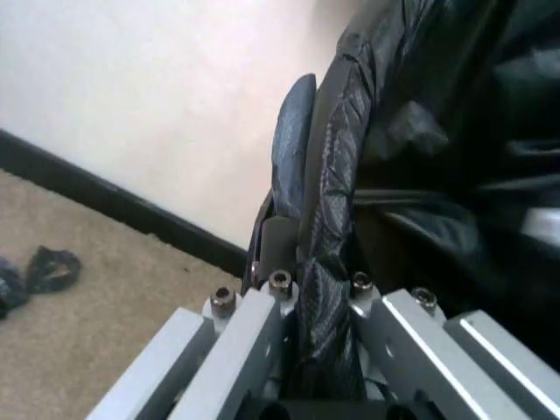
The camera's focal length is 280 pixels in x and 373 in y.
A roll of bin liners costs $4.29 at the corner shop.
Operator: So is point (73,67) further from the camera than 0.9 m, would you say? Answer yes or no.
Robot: no
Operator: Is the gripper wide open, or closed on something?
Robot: Closed on black material
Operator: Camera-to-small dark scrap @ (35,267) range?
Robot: around 0.394 m
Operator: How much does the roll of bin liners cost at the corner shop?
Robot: The roll of bin liners costs $4.29.
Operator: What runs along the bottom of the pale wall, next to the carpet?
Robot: A dark baseboard runs along the bottom of the wall, next to the carpet.
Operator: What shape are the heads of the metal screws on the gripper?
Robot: Round, with a socket
